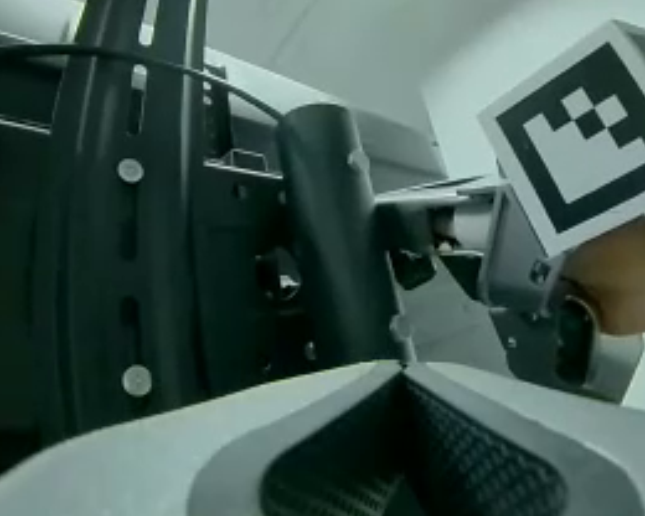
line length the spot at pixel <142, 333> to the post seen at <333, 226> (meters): 0.10
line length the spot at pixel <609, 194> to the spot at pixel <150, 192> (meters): 0.18
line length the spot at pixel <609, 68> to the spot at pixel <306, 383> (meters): 0.13
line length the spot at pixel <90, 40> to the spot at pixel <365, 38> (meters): 2.02
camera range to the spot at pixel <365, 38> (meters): 1.82
